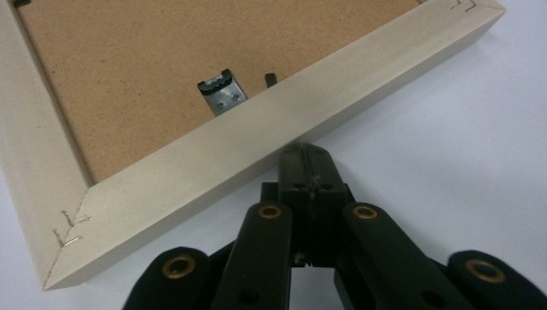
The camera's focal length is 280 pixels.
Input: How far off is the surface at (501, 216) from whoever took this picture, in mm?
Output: Its depth is about 138 millimetres.
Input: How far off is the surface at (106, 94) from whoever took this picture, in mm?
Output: Its depth is about 163 millimetres.
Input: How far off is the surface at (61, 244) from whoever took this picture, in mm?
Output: Its depth is about 102 millimetres.
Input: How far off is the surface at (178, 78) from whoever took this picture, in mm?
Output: Its depth is about 163 millimetres.
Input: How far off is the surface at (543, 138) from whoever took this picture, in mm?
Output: Its depth is about 151 millimetres.
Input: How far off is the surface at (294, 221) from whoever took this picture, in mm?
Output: Its depth is about 79 millimetres.
